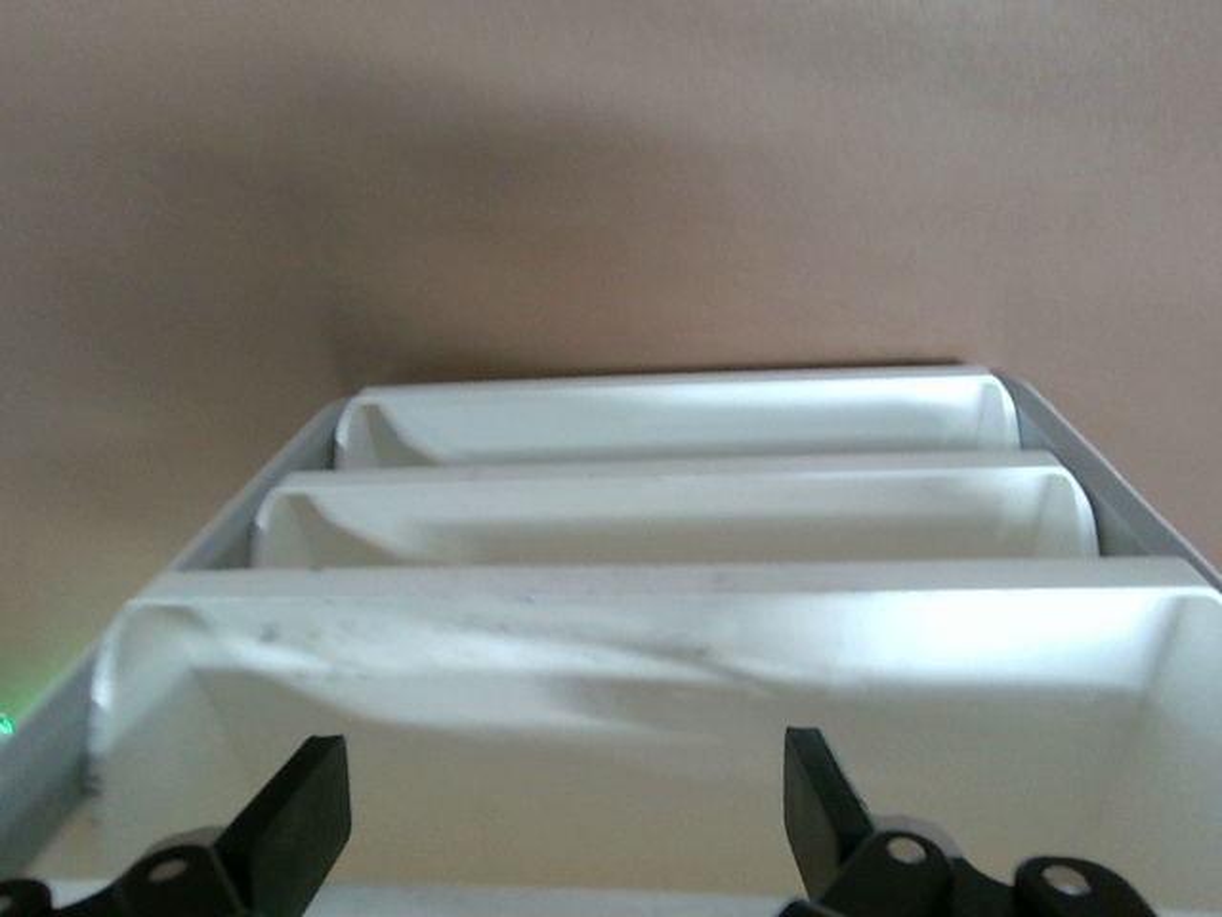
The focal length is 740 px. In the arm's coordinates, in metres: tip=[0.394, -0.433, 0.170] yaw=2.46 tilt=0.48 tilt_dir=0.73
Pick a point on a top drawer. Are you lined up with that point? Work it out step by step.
Top drawer: at (650, 671)
Where the gripper would land: (580, 679)
Gap right in the image ≈ 0.017 m
Gap up in the image ≈ 0.005 m
Image right, in the arm's axes = (cos(yaw), sin(yaw)) = (cos(2.46), sin(2.46)) = (-0.777, 0.630)
Image up, in the arm's axes = (-sin(yaw), cos(yaw)) = (-0.630, -0.777)
Move = gap right × image right + gap up × image up = 0.017 × (-0.777, 0.630) + 0.005 × (-0.630, -0.777) = (-0.016, 0.007) m
Target = tip + move = (0.394, -0.433) + (-0.016, 0.007) = (0.378, -0.426) m
Length of the move = √((-0.016)² + 0.007²) = 0.017 m
Lined up (within 0.02 m)? 0.017 < 0.02, so yes
